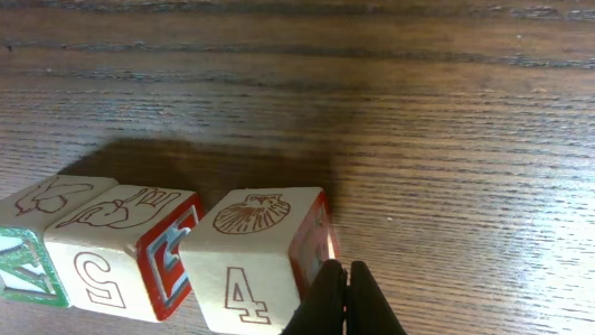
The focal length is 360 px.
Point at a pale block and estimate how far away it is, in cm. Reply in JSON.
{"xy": [112, 242], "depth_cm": 9.5}
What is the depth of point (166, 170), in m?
0.121
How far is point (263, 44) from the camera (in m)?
0.097
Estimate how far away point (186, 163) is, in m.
0.118
